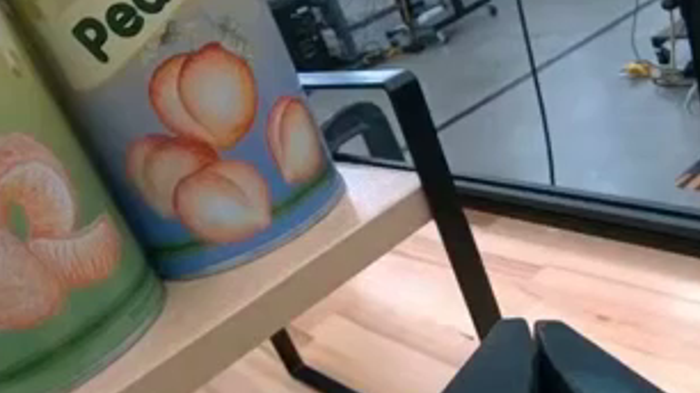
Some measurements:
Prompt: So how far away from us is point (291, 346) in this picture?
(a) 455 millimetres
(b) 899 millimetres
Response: (a)

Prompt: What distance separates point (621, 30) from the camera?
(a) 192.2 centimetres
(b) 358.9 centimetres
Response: (b)

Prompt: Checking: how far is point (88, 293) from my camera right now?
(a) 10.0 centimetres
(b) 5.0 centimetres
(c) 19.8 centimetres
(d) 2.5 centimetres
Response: (c)

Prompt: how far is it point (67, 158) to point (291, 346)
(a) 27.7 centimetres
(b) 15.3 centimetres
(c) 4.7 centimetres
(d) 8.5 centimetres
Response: (a)

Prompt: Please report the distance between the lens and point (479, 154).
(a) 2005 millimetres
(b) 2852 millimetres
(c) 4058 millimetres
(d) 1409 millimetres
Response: (b)

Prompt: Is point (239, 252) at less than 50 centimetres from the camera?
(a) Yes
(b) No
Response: (a)

